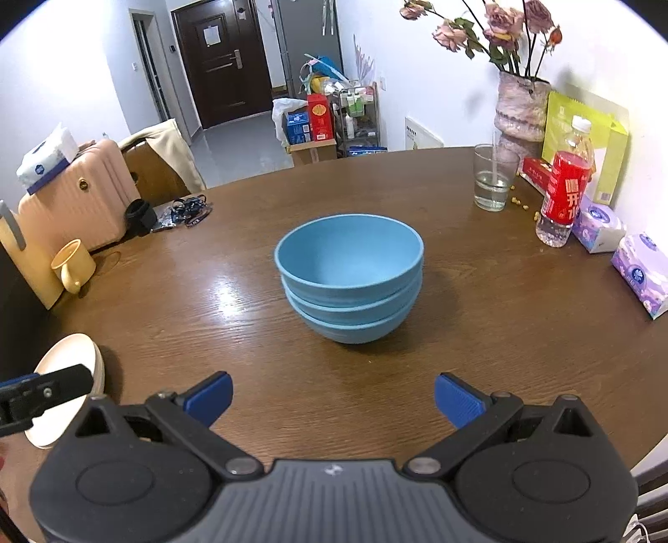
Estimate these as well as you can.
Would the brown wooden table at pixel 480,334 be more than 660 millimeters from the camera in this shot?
No
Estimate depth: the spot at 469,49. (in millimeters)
447
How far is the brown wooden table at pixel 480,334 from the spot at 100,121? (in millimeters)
3071
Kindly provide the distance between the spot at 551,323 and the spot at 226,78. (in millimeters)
4888
